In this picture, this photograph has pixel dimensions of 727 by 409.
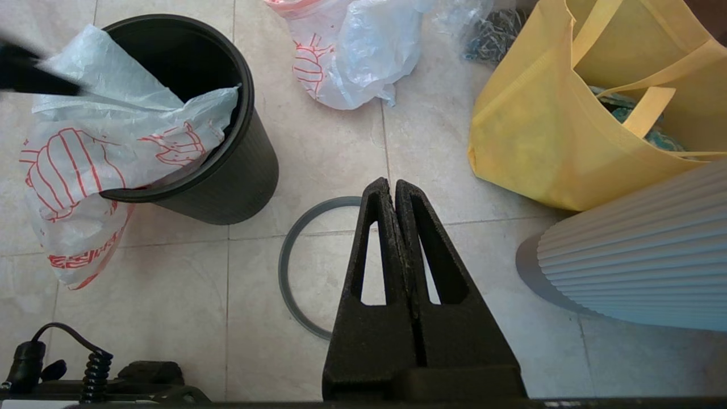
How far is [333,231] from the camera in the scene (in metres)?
0.667

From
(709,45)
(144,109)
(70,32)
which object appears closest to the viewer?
(709,45)

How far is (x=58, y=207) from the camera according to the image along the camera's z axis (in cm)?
41.4

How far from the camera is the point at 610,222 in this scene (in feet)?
1.360

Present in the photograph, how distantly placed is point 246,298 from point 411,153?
399 mm

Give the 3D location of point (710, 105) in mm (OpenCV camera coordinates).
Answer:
(439, -129, 459)

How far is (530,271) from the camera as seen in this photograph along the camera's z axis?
1.964ft

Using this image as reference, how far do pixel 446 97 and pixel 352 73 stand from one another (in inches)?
8.56

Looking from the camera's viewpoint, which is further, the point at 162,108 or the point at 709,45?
the point at 162,108

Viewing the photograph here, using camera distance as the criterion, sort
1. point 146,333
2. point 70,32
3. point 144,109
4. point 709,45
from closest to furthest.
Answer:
point 709,45 < point 144,109 < point 146,333 < point 70,32

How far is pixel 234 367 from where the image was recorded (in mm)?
606

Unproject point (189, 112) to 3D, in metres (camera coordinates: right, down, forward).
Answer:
(-0.255, -0.137, 0.525)

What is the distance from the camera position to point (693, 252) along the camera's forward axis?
311mm

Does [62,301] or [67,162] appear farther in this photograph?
[62,301]

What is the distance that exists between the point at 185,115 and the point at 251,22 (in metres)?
0.346

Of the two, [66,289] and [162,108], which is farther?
[66,289]

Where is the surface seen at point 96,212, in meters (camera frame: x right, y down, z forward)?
(-0.338, 0.006, 0.453)

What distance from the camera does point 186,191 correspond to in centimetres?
42.9

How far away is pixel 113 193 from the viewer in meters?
0.413

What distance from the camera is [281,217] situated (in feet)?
2.206

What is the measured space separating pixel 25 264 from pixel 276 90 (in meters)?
0.552

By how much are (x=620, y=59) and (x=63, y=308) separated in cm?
94.3

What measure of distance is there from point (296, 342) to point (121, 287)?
32.7 centimetres
